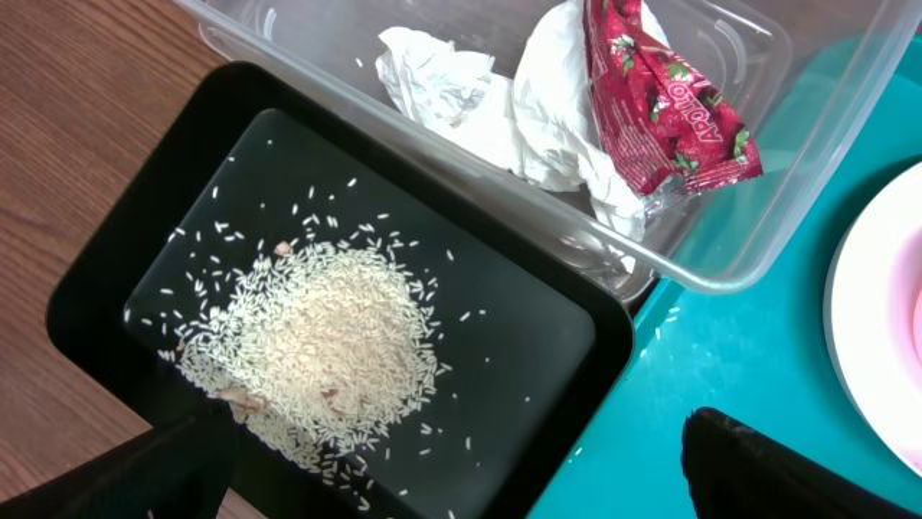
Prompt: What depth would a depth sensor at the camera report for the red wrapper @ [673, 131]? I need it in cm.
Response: ~21.0 centimeters

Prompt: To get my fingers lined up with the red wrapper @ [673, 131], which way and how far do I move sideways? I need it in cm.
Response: 9.5 centimeters to the right

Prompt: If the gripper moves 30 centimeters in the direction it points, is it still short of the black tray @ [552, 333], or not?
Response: No

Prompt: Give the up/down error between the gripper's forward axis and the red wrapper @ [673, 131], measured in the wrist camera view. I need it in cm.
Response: 3.2 centimeters up

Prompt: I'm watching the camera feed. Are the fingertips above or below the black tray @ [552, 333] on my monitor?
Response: Below

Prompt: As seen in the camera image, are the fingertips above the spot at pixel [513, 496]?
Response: Yes

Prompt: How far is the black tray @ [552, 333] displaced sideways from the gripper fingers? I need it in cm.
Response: 5.1 centimeters to the right

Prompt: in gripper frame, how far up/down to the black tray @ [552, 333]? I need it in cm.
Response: 8.2 centimeters down

